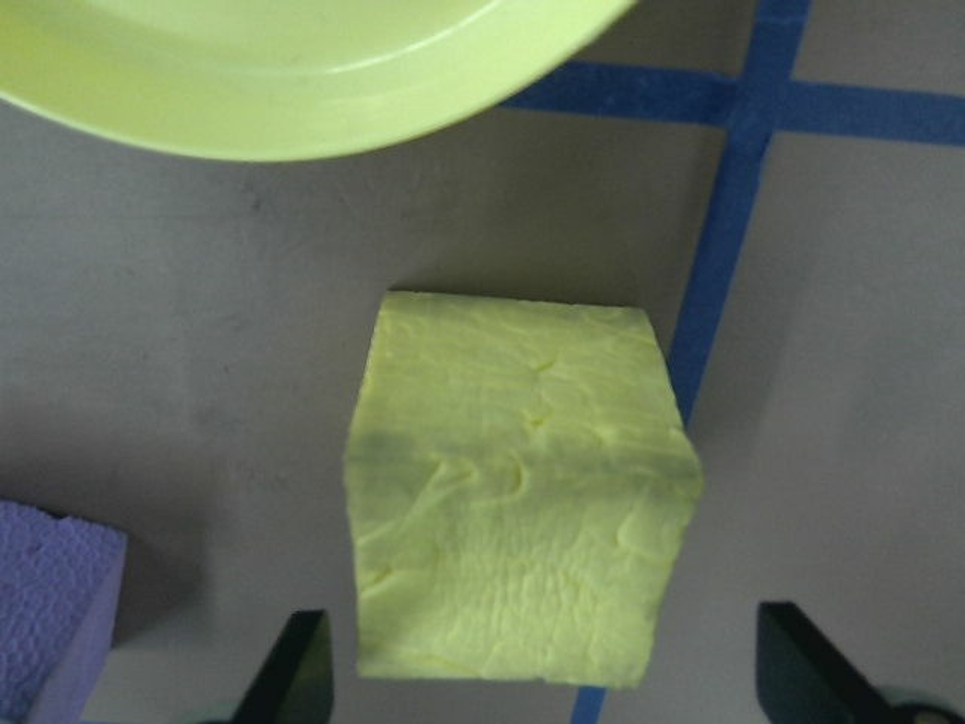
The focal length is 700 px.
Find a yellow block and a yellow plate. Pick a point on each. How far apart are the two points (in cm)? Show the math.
Yellow block: pixel (520, 515), depth ≈ 12.2 cm
Yellow plate: pixel (303, 62), depth ≈ 12.9 cm
Gap across the image ≈ 9.1 cm
Depth gap = 12.9 - 12.2 = 0.7 cm
Distance = √(gap across the image² + depth gap²) = √(9.1² + 0.7²) = 9.1 cm
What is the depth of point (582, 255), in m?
0.16
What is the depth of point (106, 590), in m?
0.20
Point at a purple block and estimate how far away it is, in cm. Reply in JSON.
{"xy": [53, 605], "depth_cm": 18.0}
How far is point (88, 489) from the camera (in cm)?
19.5
